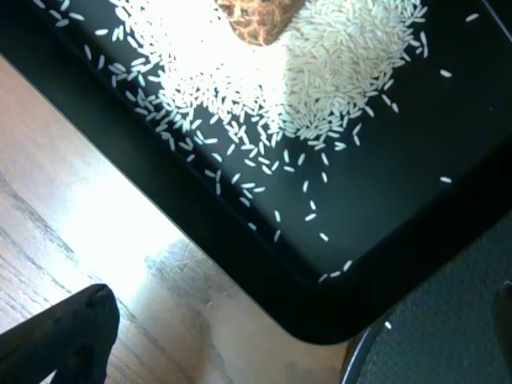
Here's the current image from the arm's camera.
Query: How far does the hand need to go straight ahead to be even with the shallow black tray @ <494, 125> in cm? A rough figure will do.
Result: 13 centimeters
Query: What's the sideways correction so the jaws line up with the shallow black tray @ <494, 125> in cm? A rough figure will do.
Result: 10 centimeters right
